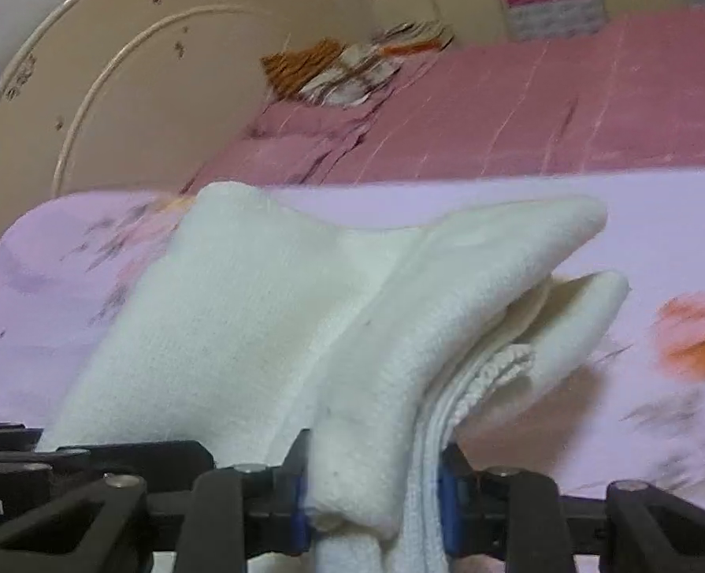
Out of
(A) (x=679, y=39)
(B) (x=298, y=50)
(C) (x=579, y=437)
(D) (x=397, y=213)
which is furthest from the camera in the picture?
(B) (x=298, y=50)

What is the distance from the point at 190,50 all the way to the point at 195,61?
0.040 metres

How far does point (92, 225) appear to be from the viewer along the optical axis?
64.3cm

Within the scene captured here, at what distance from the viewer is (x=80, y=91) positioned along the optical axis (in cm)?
128.3

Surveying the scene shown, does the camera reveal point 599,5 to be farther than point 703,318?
Yes

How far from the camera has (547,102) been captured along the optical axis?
1.347m

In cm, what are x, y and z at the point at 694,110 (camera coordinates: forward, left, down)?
(100.4, -68.3, -36.2)

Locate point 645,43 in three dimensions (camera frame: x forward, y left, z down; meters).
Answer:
(1.373, -0.794, -0.676)

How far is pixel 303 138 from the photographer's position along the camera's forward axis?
1575 millimetres

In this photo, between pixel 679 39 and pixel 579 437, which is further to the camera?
pixel 679 39

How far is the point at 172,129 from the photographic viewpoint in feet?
5.053

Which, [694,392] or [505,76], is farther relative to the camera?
[505,76]

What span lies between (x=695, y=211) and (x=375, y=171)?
3.470ft

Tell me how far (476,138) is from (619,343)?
1120 millimetres

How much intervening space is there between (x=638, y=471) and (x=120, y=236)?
0.546 meters

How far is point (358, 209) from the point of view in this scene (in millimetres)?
493

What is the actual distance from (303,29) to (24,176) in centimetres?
123.7

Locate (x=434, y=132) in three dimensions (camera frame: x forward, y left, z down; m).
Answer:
(1.437, -0.203, -0.389)

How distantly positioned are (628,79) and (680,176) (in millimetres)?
1026

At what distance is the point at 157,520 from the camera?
84 mm

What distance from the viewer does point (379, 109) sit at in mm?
1762

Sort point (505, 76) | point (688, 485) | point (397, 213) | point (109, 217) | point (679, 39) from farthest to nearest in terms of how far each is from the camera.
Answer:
point (505, 76) → point (679, 39) → point (109, 217) → point (397, 213) → point (688, 485)

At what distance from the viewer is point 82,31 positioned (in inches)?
49.87
